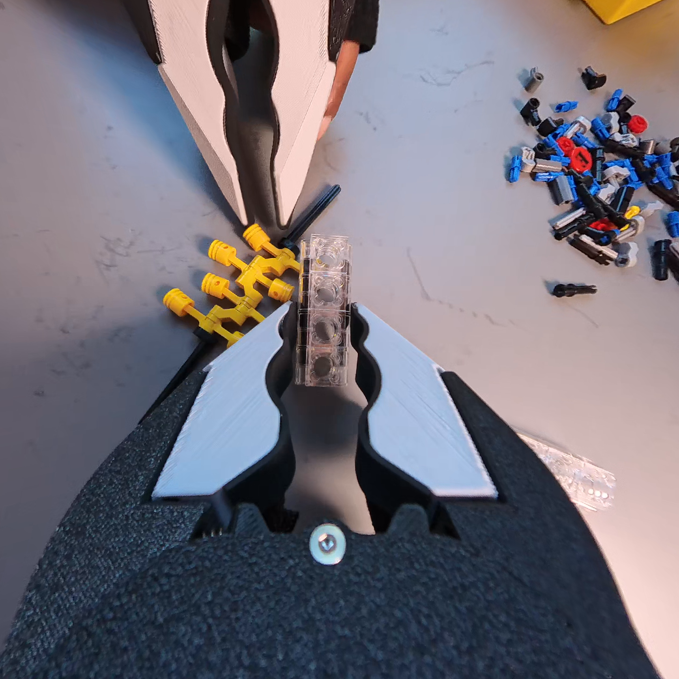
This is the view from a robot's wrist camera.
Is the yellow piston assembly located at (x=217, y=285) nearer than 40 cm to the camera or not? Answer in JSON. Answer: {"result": true}
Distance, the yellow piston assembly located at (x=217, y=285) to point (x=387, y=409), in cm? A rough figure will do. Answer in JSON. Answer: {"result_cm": 10}
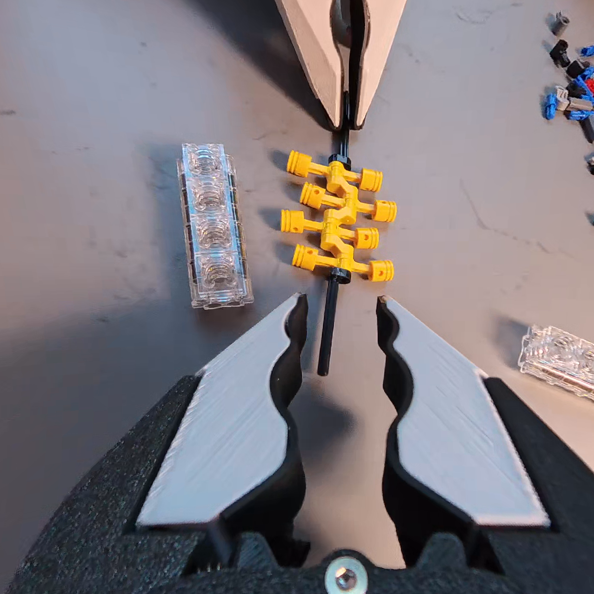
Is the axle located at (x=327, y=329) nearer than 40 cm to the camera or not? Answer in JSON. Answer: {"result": true}
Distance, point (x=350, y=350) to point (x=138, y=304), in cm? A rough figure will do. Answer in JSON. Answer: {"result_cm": 9}
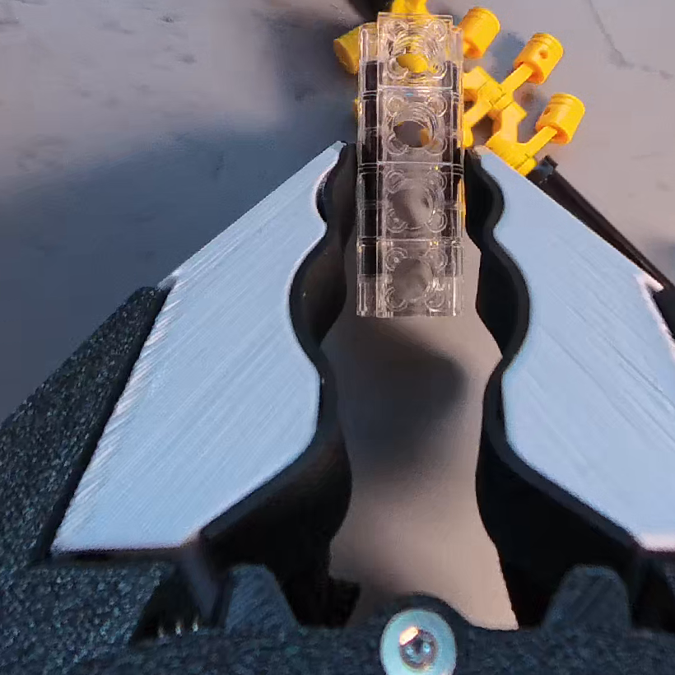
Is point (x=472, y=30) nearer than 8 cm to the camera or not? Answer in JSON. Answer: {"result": false}
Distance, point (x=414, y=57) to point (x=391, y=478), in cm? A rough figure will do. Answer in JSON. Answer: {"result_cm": 9}
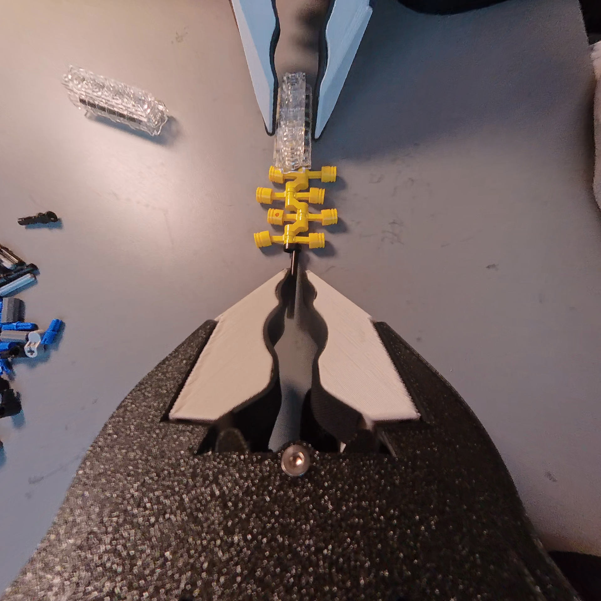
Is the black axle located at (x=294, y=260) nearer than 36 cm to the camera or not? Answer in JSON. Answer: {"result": true}
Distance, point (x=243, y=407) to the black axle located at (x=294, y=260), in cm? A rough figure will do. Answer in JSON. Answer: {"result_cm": 11}
